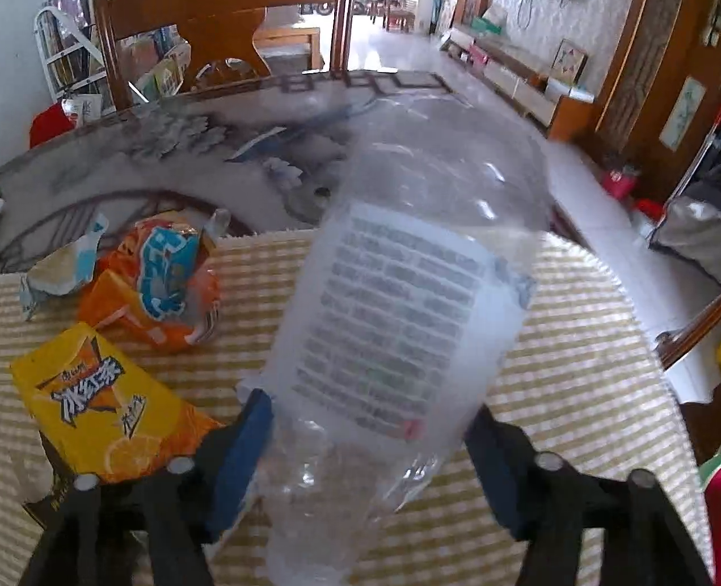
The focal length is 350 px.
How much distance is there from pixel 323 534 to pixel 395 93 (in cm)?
45.2

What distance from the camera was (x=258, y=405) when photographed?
91 millimetres

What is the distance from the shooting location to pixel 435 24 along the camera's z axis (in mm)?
3495

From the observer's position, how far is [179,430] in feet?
0.378

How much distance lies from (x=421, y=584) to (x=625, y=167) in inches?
91.25

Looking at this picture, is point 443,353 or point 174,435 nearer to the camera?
point 443,353

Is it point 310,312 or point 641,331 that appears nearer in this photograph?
point 310,312

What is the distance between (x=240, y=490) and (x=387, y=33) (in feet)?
15.892

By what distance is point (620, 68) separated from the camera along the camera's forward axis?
1.435 m

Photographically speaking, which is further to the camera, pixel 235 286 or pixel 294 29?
pixel 294 29

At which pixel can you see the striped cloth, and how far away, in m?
(566, 375), 0.178 m

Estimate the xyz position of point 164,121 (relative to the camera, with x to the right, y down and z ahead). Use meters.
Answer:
(-0.246, -0.217, 0.350)

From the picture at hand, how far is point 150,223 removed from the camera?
0.152m

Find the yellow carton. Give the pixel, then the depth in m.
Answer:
(96,396), 0.111 m

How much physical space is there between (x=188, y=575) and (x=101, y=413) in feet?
0.329

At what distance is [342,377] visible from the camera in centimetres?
8.5

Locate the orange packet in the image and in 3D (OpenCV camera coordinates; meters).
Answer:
(163, 284), at (-0.091, -0.005, 0.143)

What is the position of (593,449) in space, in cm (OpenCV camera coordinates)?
(13.1, 8.7, 15.0)

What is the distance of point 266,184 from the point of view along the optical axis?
0.877ft

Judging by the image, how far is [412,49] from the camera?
3.071m
